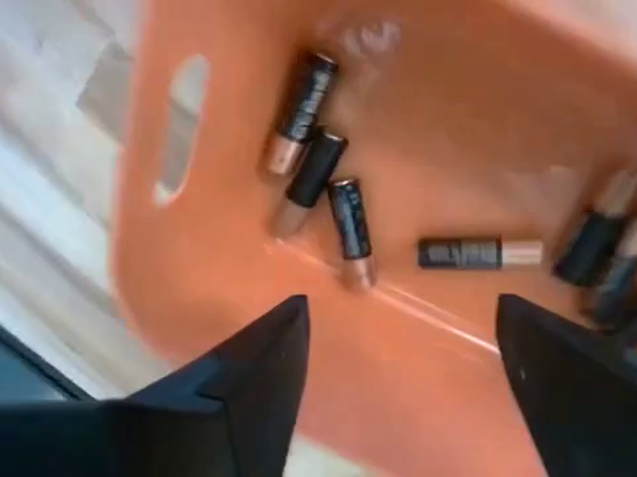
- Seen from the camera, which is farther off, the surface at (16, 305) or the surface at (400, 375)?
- the surface at (16, 305)
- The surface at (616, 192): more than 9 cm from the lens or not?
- yes
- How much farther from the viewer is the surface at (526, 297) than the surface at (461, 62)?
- 2.9 cm
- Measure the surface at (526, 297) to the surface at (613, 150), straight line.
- 6.8 cm
